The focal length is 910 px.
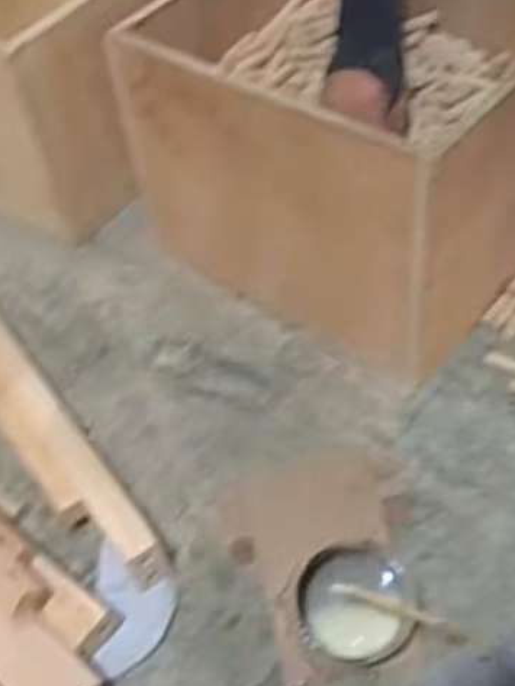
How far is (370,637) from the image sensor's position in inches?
23.55

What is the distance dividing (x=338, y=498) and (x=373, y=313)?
16.6 cm

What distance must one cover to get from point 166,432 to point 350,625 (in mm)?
246

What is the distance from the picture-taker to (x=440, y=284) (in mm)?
722

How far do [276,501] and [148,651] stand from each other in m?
0.145

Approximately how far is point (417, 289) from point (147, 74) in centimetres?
28.7

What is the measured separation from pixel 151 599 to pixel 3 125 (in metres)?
0.456

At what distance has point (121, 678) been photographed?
0.638 meters

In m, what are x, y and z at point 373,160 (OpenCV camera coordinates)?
(0.082, -0.128, 0.647)

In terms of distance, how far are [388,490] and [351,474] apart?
3.0 centimetres

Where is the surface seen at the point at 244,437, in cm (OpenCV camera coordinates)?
(-1.1, 8.2, 78.4)

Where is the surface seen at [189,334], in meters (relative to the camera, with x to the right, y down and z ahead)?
(-0.065, -0.008, 0.869)

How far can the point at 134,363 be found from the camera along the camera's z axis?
2.770 feet

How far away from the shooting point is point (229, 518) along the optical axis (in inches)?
27.04

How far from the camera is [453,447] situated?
747 millimetres

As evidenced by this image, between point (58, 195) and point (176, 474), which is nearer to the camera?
point (176, 474)

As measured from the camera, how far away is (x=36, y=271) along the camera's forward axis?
965 mm

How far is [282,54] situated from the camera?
2.926ft

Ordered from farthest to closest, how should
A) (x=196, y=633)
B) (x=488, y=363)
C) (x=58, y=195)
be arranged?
1. (x=58, y=195)
2. (x=488, y=363)
3. (x=196, y=633)

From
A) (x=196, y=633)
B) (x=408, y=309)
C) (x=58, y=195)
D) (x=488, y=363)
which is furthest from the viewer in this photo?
(x=58, y=195)

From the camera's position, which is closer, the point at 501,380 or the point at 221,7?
the point at 501,380

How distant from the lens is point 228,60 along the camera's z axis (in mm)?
897

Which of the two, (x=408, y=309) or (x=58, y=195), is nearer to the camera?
(x=408, y=309)
